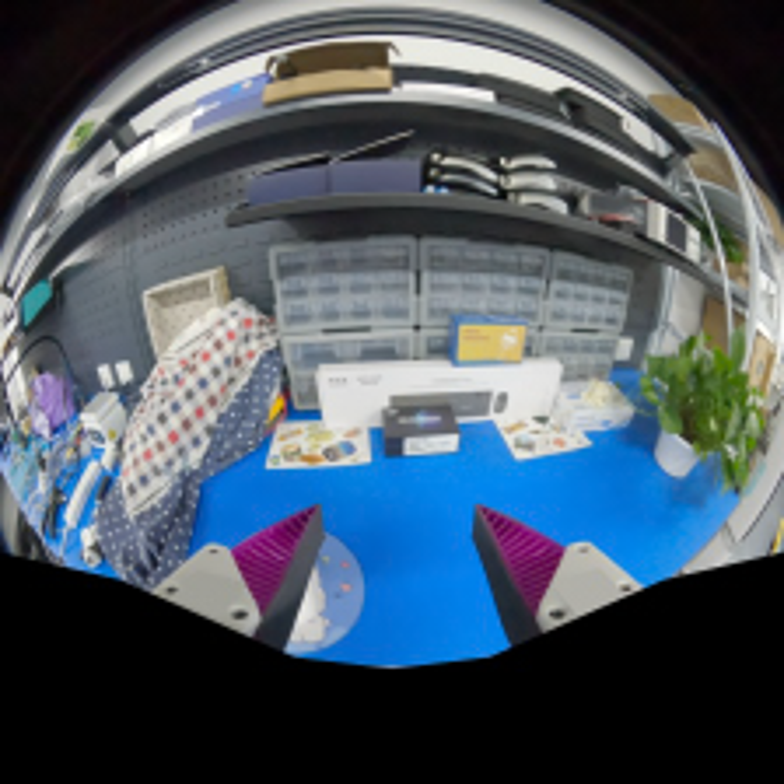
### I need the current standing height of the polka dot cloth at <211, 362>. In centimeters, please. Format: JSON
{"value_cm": 25.0}

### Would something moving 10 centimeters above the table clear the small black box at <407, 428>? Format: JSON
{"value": true}

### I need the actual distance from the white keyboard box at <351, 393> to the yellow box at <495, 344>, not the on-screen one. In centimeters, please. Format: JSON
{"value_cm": 30.1}

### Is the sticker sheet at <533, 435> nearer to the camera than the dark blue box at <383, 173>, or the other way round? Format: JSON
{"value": "dark blue box"}

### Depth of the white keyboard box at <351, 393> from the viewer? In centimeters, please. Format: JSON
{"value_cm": 61.2}

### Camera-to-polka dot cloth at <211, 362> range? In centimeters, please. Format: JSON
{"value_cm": 51.4}

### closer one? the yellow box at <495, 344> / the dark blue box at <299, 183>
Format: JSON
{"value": "dark blue box"}

